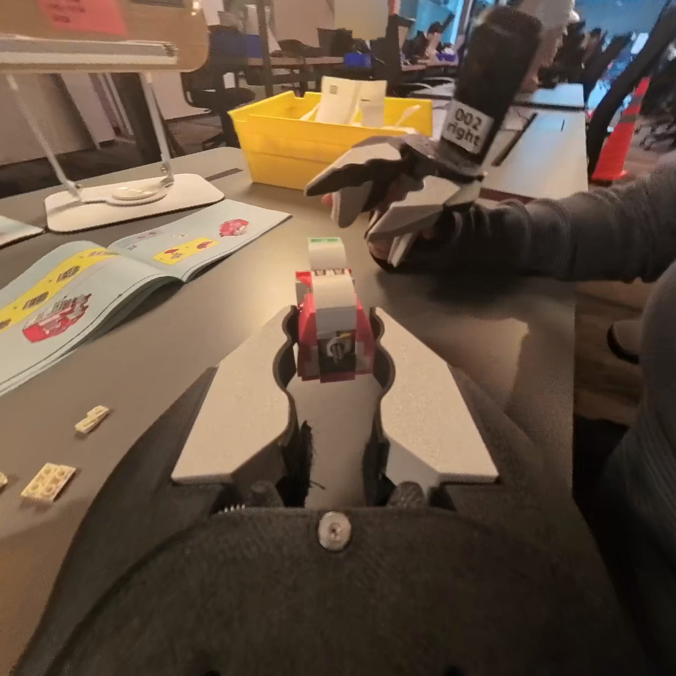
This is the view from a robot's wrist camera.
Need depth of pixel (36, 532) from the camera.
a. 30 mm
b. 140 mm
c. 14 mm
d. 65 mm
b. 140 mm
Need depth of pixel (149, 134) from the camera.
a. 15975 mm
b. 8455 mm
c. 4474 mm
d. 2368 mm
d. 2368 mm
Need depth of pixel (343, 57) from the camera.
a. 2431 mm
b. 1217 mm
a. 2431 mm
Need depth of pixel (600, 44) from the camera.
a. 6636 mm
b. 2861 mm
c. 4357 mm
b. 2861 mm
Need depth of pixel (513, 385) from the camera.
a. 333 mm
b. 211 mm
b. 211 mm
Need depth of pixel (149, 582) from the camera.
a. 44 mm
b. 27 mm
a. 44 mm
